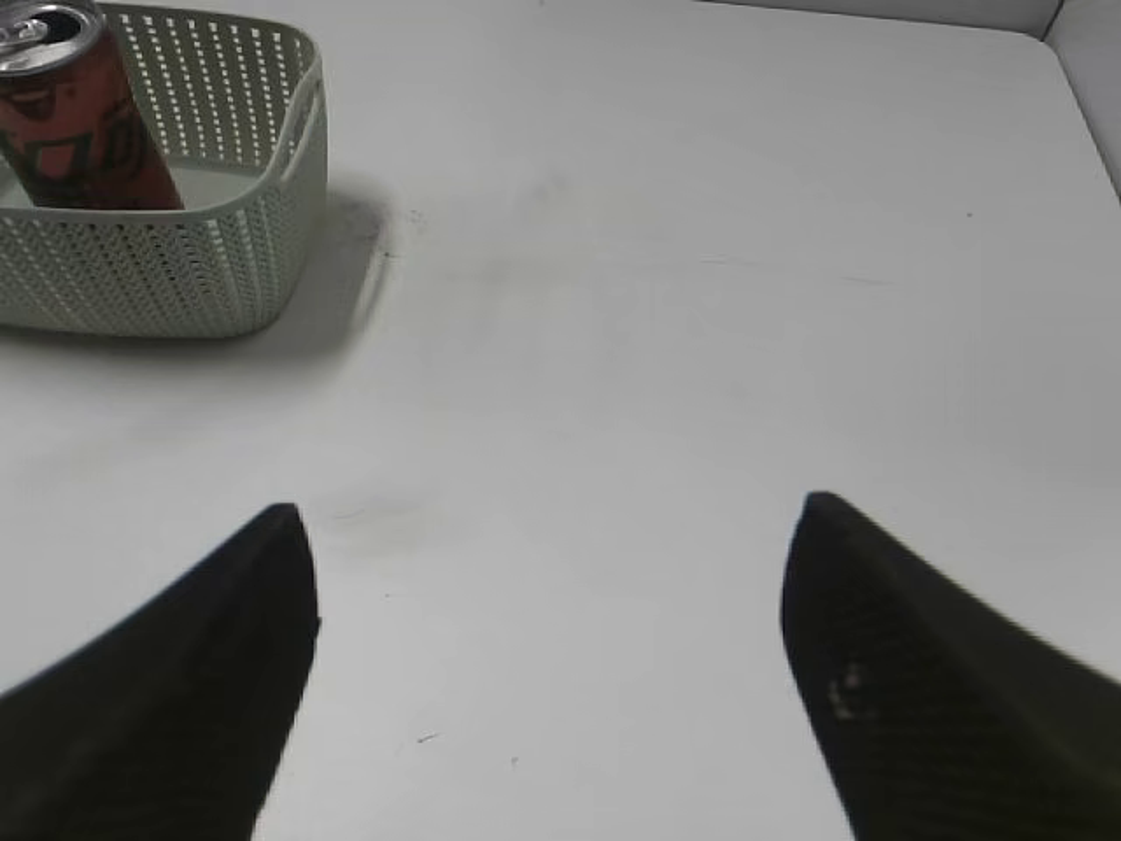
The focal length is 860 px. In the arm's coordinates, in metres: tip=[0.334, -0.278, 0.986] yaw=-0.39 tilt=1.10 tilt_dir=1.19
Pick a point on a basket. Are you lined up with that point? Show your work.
Basket: at (228, 88)
Going straight down, the gripper lands: below the image
Offset right in the image ≈ -0.164 m
Offset up in the image ≈ 0.343 m
Image right, in the arm's axes = (cos(yaw), sin(yaw)) = (cos(-0.39), sin(-0.39)) = (0.925, -0.380)
Image up, in the arm's axes = (-sin(yaw), cos(yaw)) = (0.380, 0.925)
Move = offset right · image right + offset up · image up = -0.164 · (0.925, -0.380) + 0.343 · (0.380, 0.925) = (-0.021, 0.380) m
New position = tip + move = (0.334, -0.278) + (-0.021, 0.380) = (0.313, 0.102) m
Distance to move = √((-0.021)² + 0.380²) = 0.381 m
Lined up (within 0.02 m)? 0.381 ≥ 0.02, so no
